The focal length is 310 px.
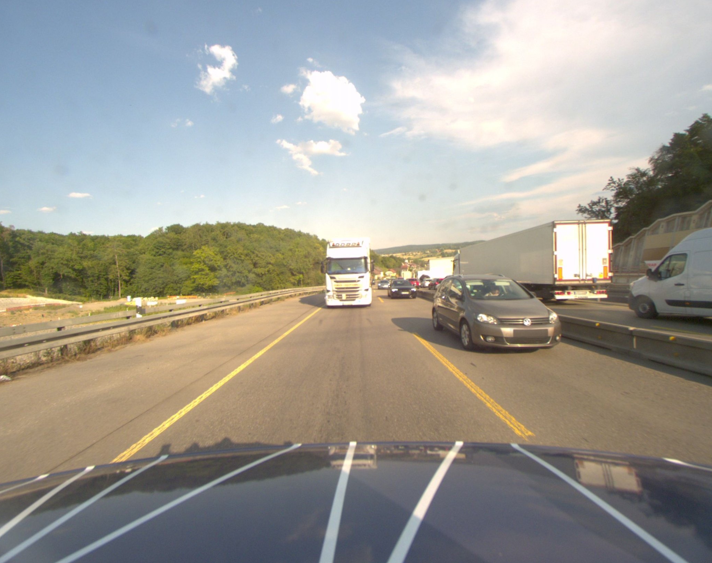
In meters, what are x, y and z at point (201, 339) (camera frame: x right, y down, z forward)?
(-4.69, 1.75, 9.42)

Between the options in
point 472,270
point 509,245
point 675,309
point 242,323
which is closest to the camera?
point 675,309

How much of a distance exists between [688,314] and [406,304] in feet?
40.3

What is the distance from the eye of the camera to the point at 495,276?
20.7m

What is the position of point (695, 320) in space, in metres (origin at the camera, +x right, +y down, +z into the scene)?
(9.31, 1.05, 8.70)

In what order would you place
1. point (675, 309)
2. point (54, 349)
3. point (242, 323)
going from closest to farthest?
point (54, 349) < point (675, 309) < point (242, 323)

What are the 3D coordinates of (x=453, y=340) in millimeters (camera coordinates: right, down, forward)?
(2244, 1364, 7304)

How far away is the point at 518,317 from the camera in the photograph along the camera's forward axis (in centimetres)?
668

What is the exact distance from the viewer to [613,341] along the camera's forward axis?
20.0 ft

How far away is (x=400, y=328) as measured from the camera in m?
10.1

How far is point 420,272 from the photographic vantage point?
5348 cm

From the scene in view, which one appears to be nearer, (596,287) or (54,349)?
(54,349)

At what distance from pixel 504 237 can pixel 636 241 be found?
189 ft

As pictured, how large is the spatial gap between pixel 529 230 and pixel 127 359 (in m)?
17.6

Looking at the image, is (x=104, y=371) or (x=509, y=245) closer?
(x=104, y=371)

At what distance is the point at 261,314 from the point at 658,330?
14.8 m

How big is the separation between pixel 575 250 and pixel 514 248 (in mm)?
3826

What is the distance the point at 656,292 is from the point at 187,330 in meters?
15.5

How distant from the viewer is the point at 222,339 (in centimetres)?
941

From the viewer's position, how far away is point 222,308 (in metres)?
14.2

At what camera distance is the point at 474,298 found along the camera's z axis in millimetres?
8673

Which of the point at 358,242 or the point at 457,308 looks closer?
the point at 457,308

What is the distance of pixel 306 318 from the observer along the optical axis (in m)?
13.8
